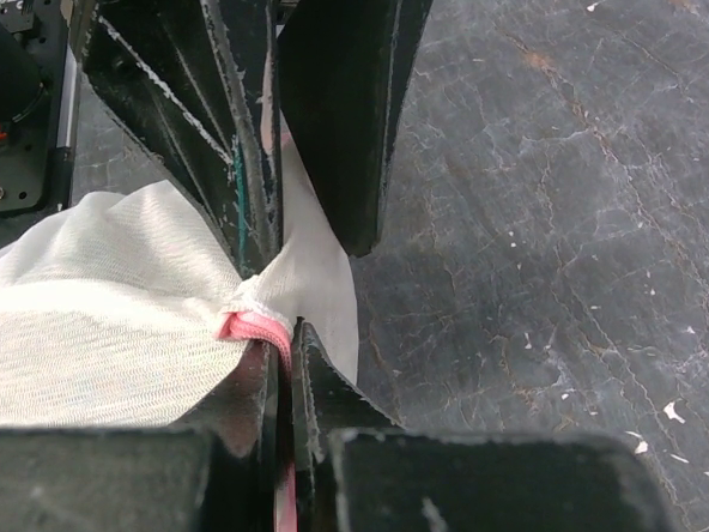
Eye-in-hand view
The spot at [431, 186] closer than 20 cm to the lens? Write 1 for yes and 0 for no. 0
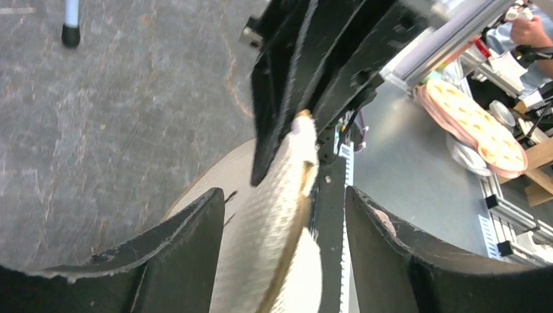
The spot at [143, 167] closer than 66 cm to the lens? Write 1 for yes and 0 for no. 1
